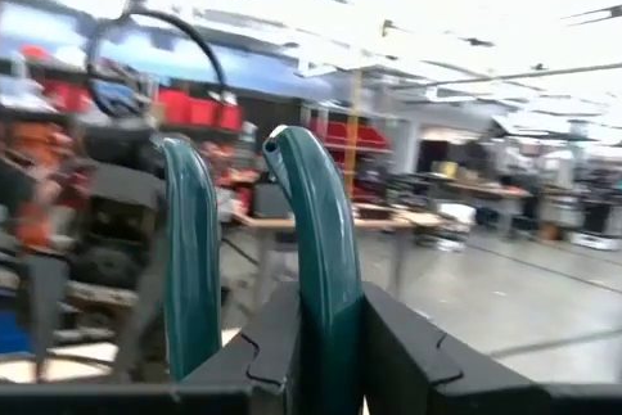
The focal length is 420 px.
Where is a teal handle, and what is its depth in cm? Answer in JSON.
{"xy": [193, 275], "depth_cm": 10.5}
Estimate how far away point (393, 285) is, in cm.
328.3
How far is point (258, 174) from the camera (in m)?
2.232
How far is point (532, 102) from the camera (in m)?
5.323
